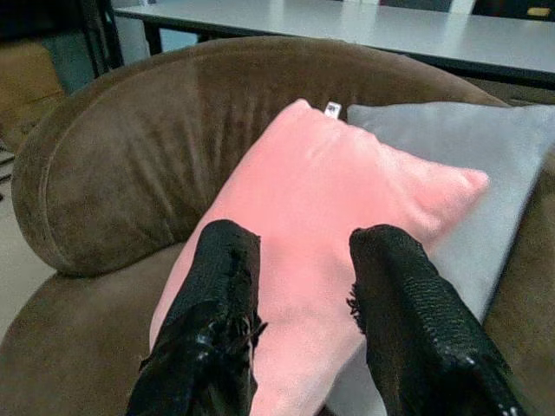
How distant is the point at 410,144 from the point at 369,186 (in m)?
0.188

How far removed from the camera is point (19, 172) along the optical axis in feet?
1.779

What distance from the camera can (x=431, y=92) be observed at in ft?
1.826

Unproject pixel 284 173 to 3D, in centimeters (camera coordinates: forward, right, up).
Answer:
(33.4, 0.5, 2.9)

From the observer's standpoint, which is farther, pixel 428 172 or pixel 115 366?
pixel 115 366

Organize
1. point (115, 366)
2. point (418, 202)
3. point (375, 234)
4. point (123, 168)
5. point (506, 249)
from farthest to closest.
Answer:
1. point (123, 168)
2. point (115, 366)
3. point (506, 249)
4. point (418, 202)
5. point (375, 234)

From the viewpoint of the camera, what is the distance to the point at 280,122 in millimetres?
417

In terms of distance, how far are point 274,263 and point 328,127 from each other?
0.139m

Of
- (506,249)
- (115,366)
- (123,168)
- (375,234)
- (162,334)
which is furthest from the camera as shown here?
(123,168)

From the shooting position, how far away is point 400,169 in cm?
25.9

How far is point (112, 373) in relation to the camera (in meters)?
0.470

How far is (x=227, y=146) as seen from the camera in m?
0.648

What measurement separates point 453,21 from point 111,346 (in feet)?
3.694

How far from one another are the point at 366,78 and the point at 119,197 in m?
0.466

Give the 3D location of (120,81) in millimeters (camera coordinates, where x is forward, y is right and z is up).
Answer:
(607, -271, 212)

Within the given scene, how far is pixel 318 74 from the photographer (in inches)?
24.10

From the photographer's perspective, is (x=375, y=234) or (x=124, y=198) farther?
(x=124, y=198)

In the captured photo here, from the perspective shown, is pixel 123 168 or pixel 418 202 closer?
pixel 418 202

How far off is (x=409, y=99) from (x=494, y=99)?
5.06 inches

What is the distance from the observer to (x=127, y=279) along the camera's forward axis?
62.1 cm

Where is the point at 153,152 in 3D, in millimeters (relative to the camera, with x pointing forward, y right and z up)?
(622, -221, 91)

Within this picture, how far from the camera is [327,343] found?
279 mm

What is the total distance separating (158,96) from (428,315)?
639mm
